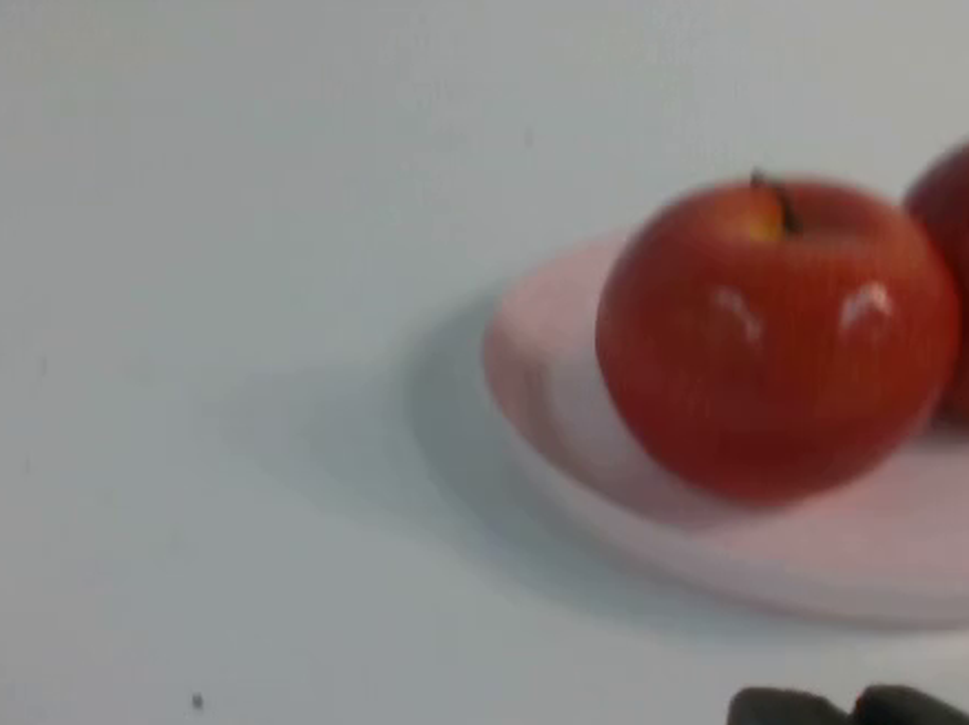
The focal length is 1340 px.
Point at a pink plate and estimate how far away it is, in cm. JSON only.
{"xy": [923, 542], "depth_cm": 32.3}
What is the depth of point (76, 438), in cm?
36.8
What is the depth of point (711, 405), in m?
0.30
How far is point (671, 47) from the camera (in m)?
0.60
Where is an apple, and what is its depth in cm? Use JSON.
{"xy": [779, 317], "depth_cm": 29.0}
